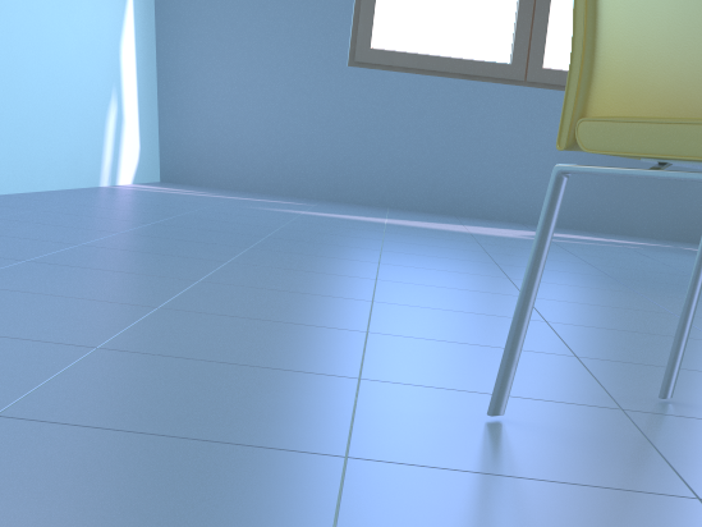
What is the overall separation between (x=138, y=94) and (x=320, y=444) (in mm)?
4574

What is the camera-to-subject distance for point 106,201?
4176 millimetres

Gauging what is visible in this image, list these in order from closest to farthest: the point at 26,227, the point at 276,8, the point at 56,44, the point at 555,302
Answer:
the point at 555,302, the point at 26,227, the point at 56,44, the point at 276,8

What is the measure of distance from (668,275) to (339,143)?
2557mm

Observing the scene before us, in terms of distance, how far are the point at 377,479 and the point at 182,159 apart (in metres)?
5.04

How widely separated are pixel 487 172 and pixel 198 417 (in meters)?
4.81

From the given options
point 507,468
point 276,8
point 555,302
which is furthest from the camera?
point 276,8

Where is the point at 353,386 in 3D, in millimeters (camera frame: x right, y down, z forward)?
(4, 159, 1467)

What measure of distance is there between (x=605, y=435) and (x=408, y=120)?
4.65 metres

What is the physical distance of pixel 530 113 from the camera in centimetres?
587

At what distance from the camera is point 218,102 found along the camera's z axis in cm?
594

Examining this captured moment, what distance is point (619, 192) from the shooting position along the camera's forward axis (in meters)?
5.90

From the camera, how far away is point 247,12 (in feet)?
19.3

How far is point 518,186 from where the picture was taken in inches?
233

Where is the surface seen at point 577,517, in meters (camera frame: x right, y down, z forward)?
(0.20, 0.23, 1.02)

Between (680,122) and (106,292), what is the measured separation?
1173 mm

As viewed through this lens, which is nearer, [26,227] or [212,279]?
[212,279]

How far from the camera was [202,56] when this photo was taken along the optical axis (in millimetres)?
5915

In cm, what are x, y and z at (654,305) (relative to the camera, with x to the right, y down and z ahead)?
(75, 10, 280)

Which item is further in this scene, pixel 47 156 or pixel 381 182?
pixel 381 182

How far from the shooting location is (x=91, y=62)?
15.3ft

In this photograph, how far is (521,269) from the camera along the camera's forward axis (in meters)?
3.36

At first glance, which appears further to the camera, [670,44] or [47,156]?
[47,156]
